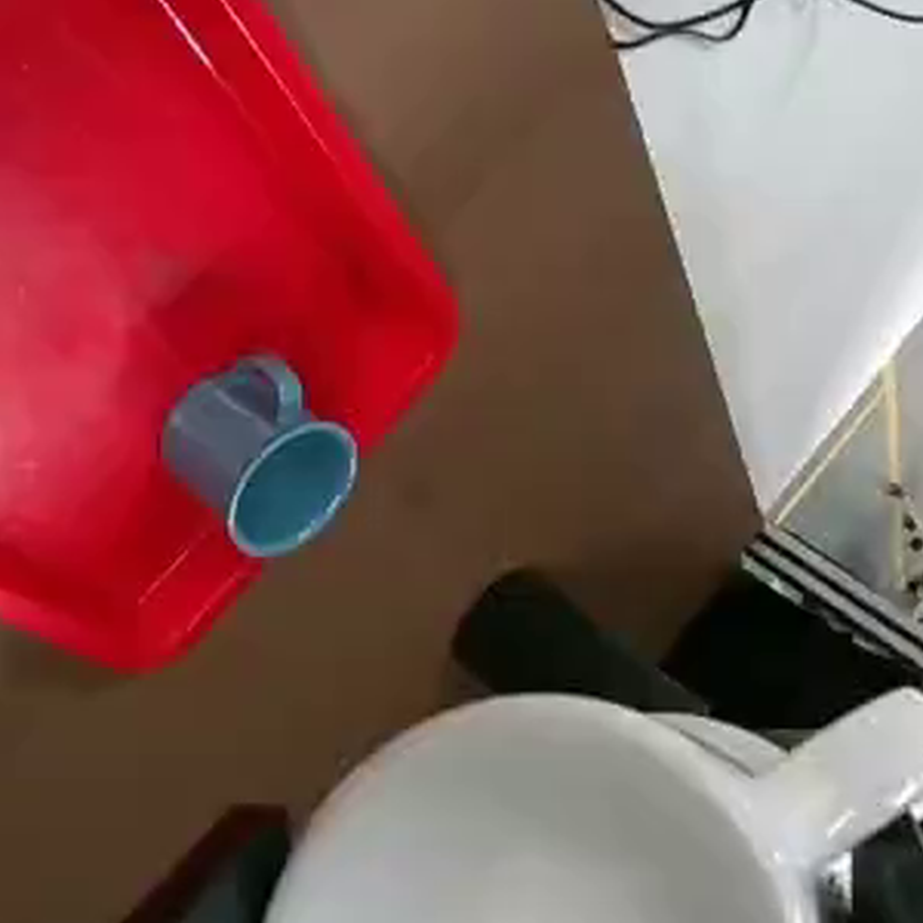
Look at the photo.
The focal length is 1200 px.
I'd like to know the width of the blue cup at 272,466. 6.3 cm
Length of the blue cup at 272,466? 9.1 cm
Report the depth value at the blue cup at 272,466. 58.0 cm
